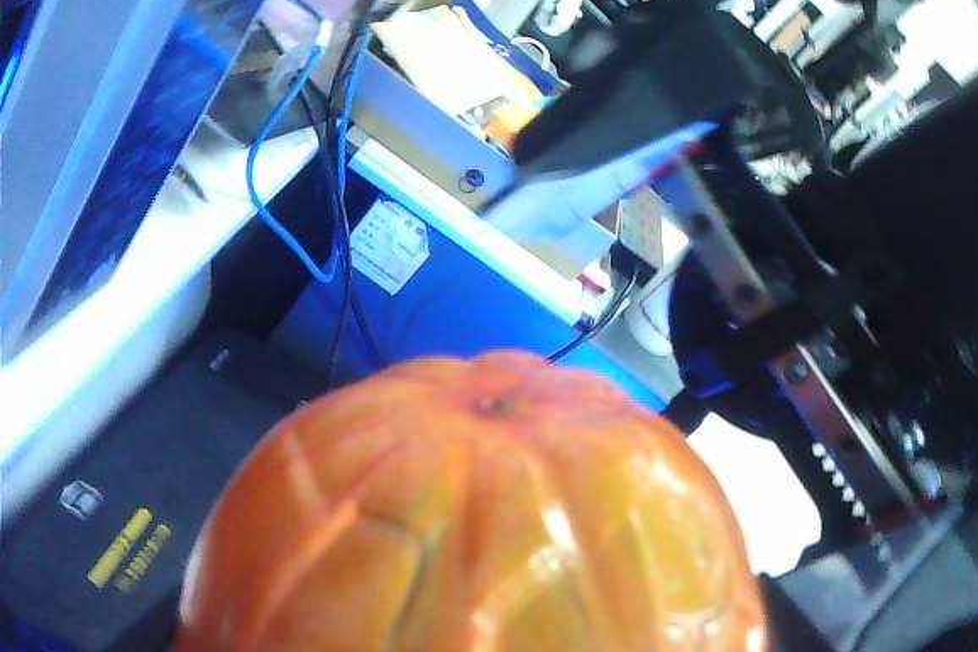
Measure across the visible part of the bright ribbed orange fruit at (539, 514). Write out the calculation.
Actual size ≈ 6.0 cm
Opposite edges: (212, 514), (733, 514)
Size in pixels = 733 - 212 = 521 px
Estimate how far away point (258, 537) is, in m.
0.080
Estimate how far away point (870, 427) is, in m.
0.179
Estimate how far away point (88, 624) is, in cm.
54.9
